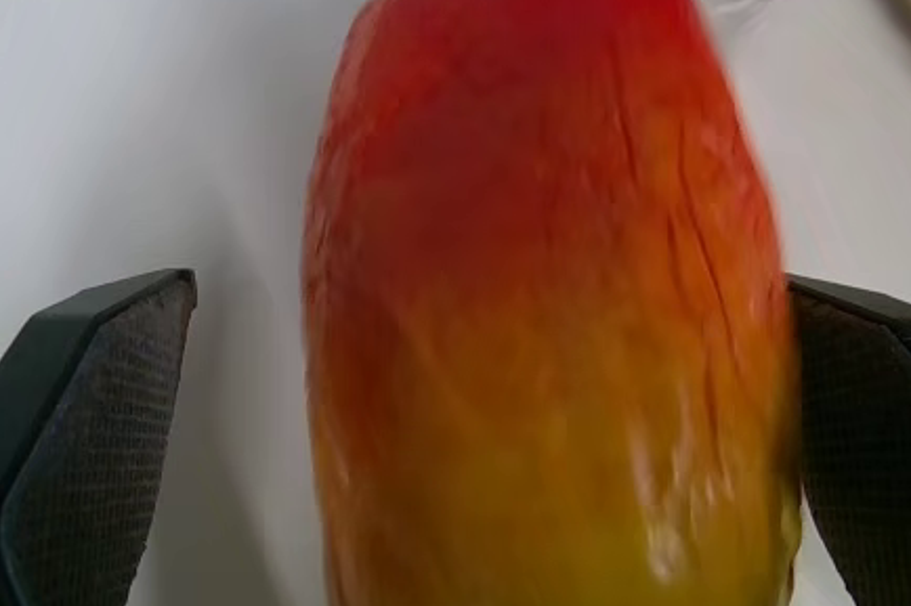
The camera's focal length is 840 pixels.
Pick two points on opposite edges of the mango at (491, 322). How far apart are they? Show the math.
Physical span ≈ 4.4 cm
Endpoints: (307, 329), (787, 311)
Span in the image = √((787 − 307)² + (329 − 311)²) = 480 px
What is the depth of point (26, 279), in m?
0.13
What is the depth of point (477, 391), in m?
0.07
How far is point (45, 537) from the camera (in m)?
0.06
